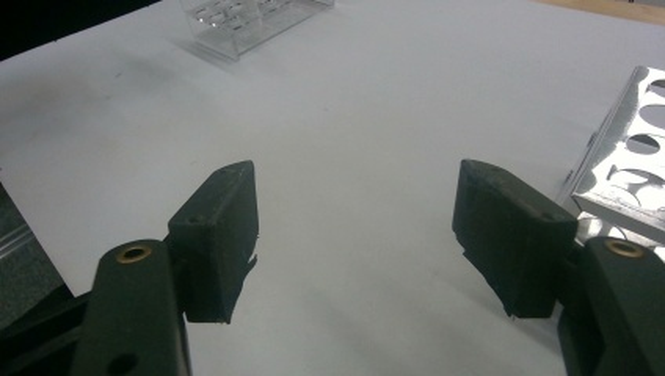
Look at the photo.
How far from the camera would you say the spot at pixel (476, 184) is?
Roughly 9.0 cm.
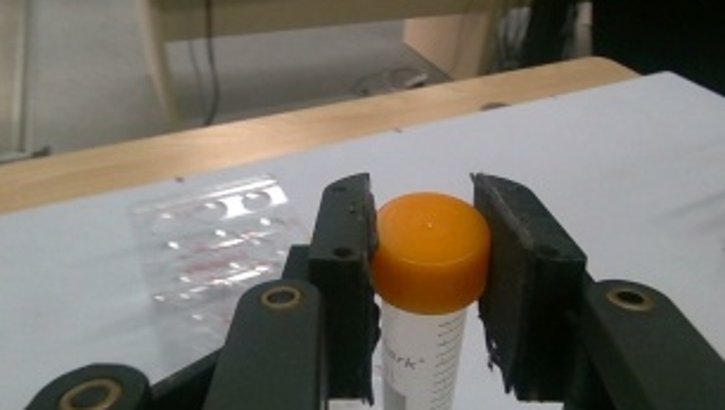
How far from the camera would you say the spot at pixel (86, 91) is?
Roughly 189.0 cm.
